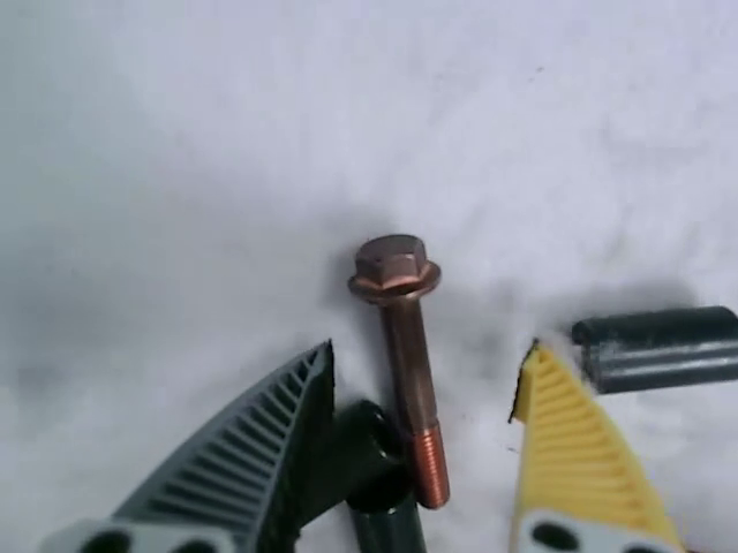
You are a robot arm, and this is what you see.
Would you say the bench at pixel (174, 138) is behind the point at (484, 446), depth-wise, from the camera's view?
No
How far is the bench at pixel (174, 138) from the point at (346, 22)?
4.6 cm
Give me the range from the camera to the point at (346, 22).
11.2 cm
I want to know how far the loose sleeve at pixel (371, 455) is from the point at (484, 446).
3.6 cm
